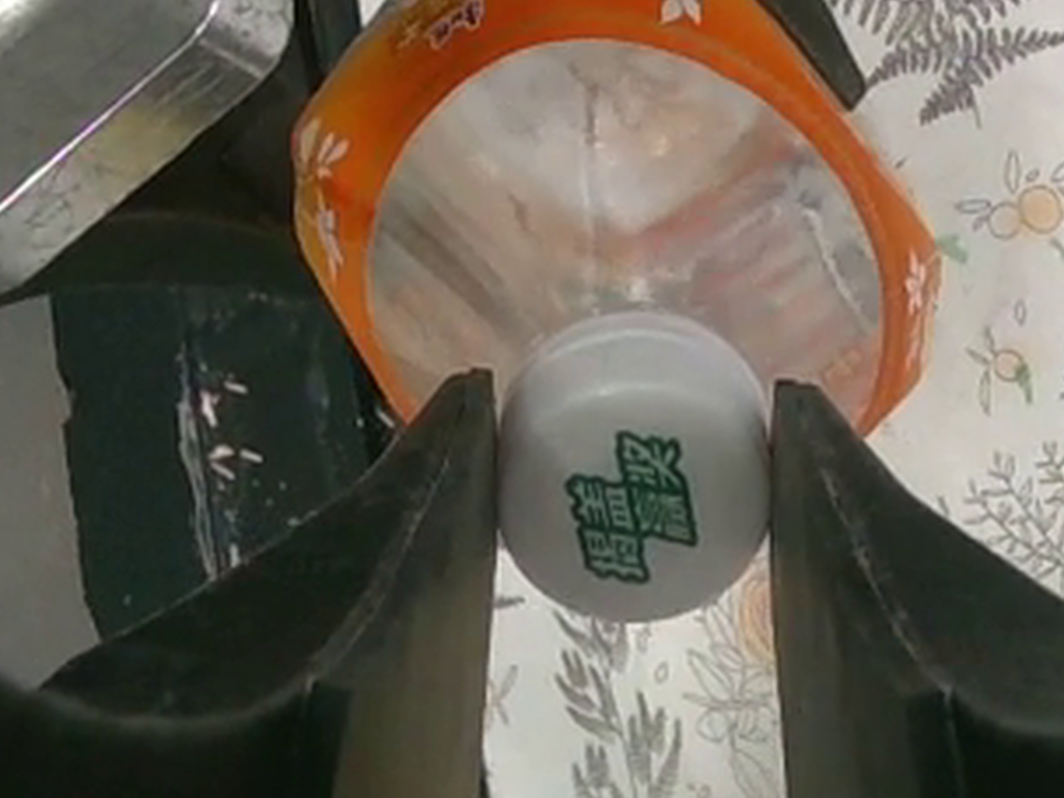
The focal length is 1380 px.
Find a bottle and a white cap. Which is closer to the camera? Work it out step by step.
Bottle: at (579, 180), depth ≈ 17.9 cm
White cap: at (635, 428), depth ≈ 13.8 cm
Comparison: 13.8 < 17.9
Closer to the camera: white cap
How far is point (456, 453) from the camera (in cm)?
12.1
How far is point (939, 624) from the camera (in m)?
0.083
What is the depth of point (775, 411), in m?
0.140
